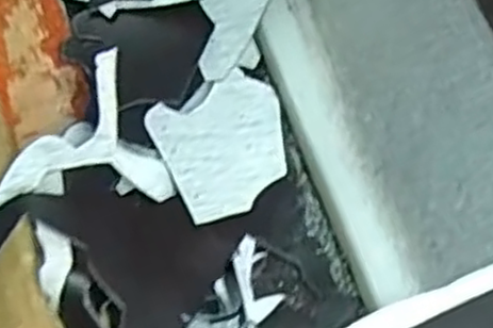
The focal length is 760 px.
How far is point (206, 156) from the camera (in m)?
0.56
